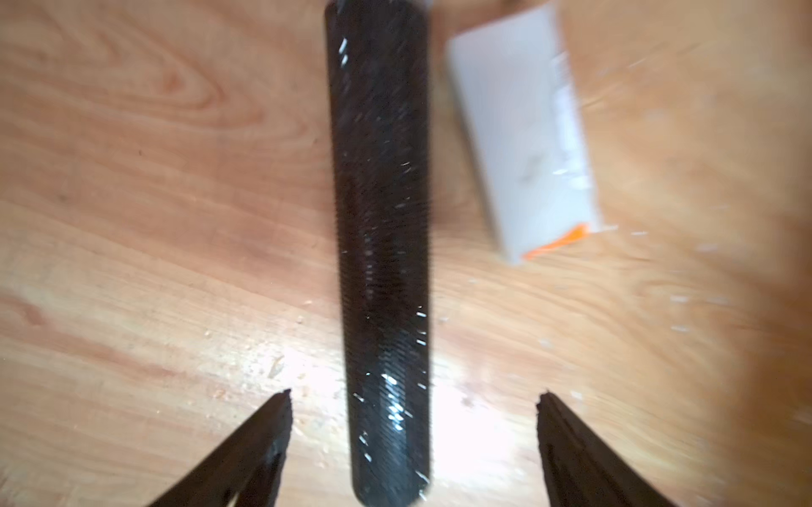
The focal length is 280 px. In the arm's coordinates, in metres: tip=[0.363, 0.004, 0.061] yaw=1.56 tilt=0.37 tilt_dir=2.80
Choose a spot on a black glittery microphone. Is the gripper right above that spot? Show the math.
Black glittery microphone: pixel (382, 241)
Where the gripper would land: (404, 376)
Gap right in the picture ≈ -0.008 m
Gap up in the picture ≈ 0.051 m
Picture right, in the arm's axes = (cos(yaw), sin(yaw)) = (cos(1.56), sin(1.56)) = (0.011, 1.000)
Picture up, in the arm's axes = (-sin(yaw), cos(yaw)) = (-1.000, 0.011)
Move = gap right × picture right + gap up × picture up = -0.008 × (0.011, 1.000) + 0.051 × (-1.000, 0.011) = (-0.051, -0.007) m
New position = tip + move = (0.363, 0.004) + (-0.051, -0.007) = (0.312, -0.003) m
Distance to move = √((-0.051)² + (-0.007)²) = 0.051 m
Lined up (within 0.02 m)? 0.051 ≥ 0.02, so no
